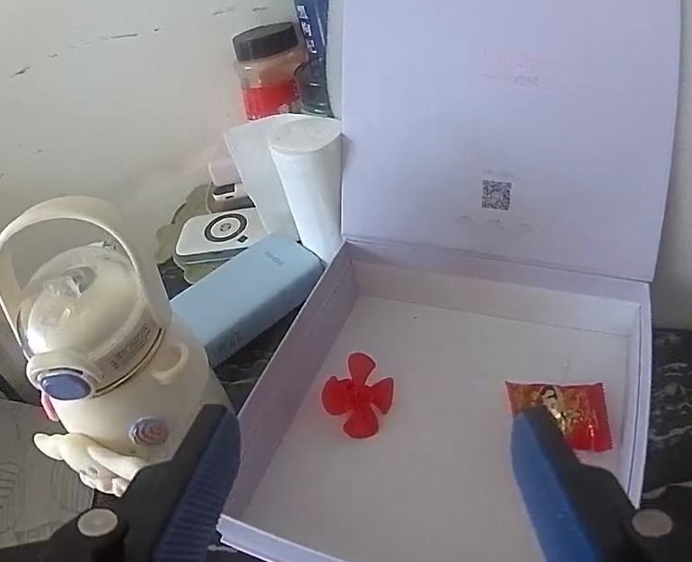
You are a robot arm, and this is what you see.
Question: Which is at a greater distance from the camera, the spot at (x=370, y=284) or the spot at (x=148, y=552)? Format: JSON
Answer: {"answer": "spot at (x=370, y=284)"}

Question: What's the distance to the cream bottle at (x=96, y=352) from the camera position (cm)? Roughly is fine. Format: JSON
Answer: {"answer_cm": 24}

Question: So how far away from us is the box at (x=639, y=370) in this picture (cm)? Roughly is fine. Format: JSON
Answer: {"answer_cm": 29}

